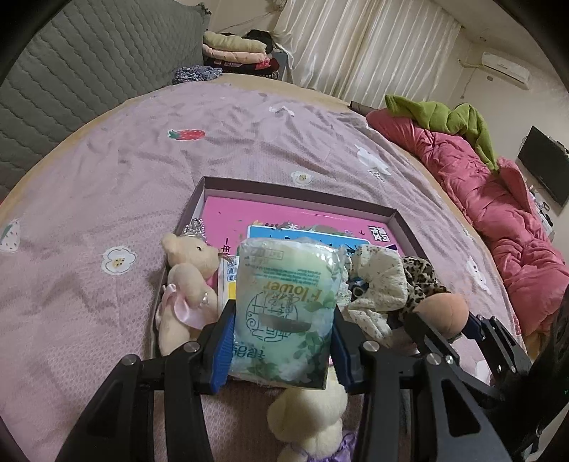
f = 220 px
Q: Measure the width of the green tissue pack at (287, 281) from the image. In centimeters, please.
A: 4.7 centimeters
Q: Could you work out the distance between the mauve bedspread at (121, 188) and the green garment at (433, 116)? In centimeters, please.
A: 114.6 centimeters
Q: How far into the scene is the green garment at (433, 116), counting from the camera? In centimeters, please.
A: 68.2 centimeters
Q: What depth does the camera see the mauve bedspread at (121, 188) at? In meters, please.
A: 0.224 meters
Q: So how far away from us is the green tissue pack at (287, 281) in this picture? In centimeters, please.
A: 10.0 centimeters
